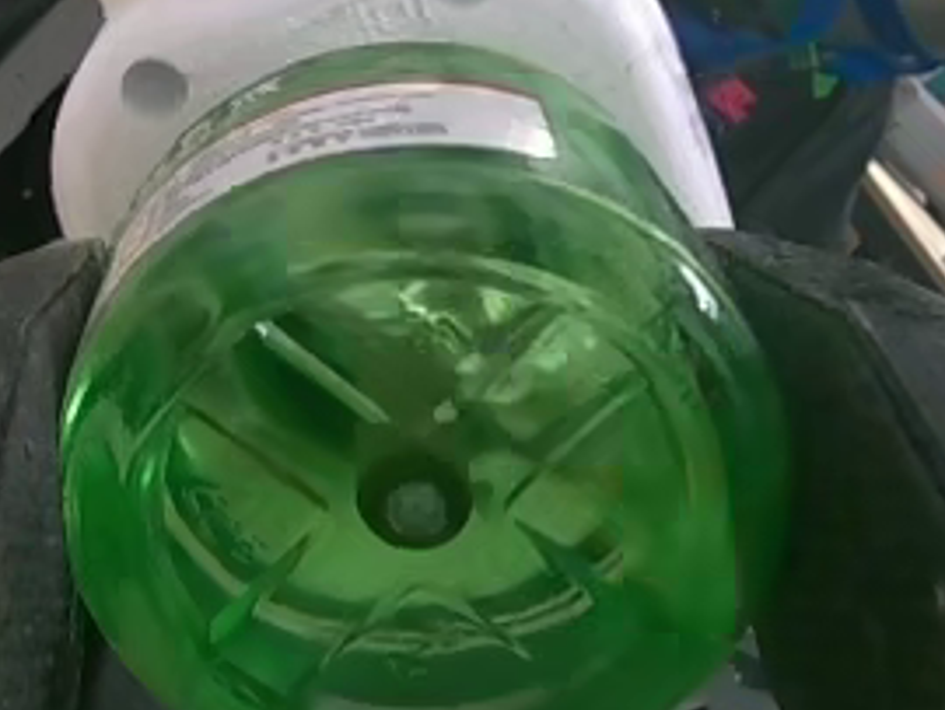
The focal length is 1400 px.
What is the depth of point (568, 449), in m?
0.08
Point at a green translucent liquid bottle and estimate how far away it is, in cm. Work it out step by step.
Location: (421, 438)
Endpoints: (68, 419), (778, 419)
Size in the image = 778 - 68 = 710 px
Real size: about 4.0 cm
Distance from the camera = focal length * real size / size in the image = 1400 * 4.0 / 710 = 7.9 cm
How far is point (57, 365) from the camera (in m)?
0.08
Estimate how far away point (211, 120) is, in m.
0.09
